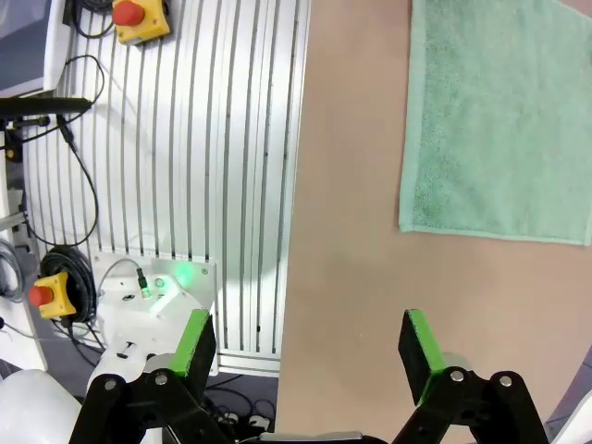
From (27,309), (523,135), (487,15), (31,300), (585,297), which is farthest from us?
(27,309)

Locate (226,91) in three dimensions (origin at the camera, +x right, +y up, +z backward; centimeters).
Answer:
(-10.6, 20.2, -46.4)

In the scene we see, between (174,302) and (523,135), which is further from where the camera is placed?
(174,302)

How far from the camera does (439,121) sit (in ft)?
1.114

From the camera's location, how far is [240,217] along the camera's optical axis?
1.706ft

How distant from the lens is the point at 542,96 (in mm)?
323

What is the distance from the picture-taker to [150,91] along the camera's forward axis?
0.464m

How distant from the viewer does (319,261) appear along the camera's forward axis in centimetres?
38.9

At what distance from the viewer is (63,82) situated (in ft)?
1.495

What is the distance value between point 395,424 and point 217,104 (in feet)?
1.895

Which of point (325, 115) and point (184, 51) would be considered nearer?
point (325, 115)

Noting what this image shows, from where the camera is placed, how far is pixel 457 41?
0.312m

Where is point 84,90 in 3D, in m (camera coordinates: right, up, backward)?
(-0.367, 0.237, -0.464)

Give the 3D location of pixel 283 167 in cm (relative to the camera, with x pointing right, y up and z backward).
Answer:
(-2.1, 8.9, -50.0)

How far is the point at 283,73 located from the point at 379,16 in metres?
0.186

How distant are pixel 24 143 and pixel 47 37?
223mm

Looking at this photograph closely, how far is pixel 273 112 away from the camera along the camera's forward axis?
0.475 meters

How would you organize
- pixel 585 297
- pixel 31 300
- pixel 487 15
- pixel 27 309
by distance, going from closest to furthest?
1. pixel 487 15
2. pixel 585 297
3. pixel 31 300
4. pixel 27 309

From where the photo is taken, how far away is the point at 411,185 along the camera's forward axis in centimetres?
36.1

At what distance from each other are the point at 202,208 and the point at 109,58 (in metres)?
0.307

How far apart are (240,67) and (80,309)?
53.2 cm

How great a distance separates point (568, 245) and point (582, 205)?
0.063 meters

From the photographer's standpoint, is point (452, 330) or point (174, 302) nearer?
point (452, 330)
